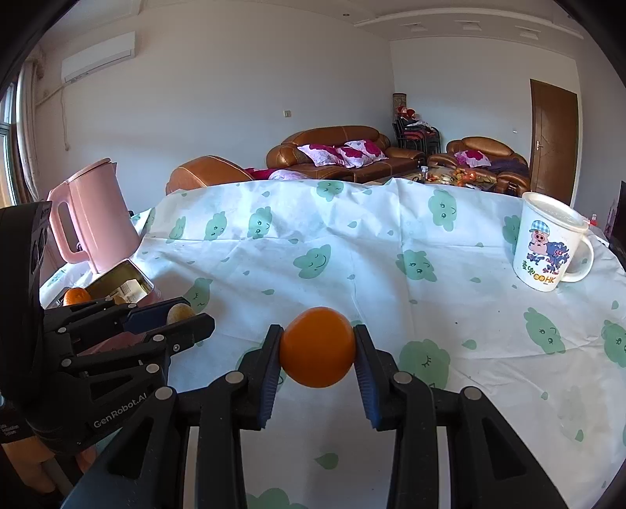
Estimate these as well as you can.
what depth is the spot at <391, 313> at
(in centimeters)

approximately 19.6 cm

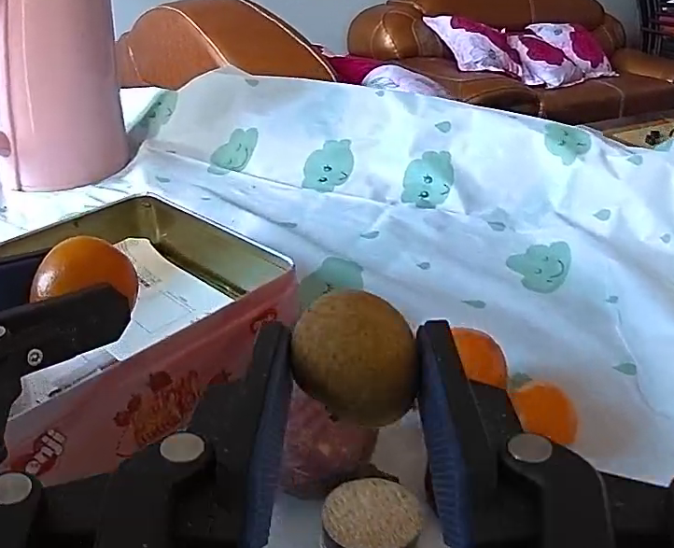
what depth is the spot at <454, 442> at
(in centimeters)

approximately 8.6 cm

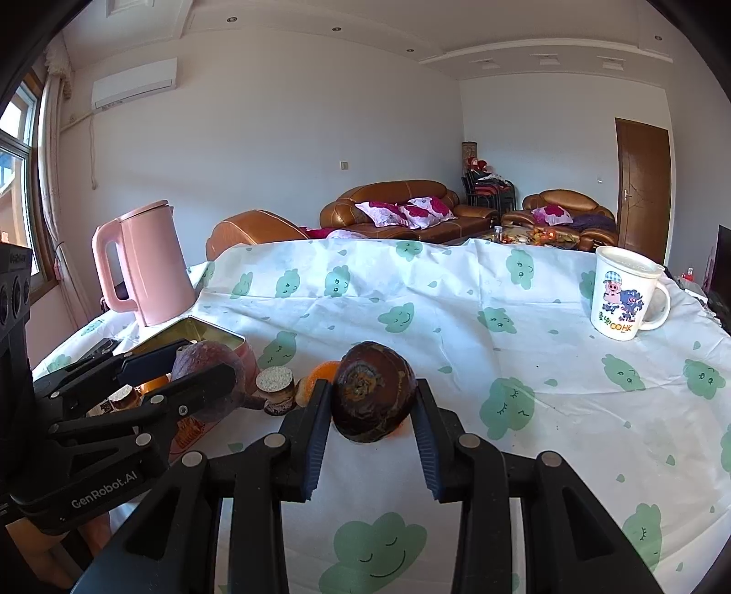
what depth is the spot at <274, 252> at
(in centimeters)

approximately 50.0 cm

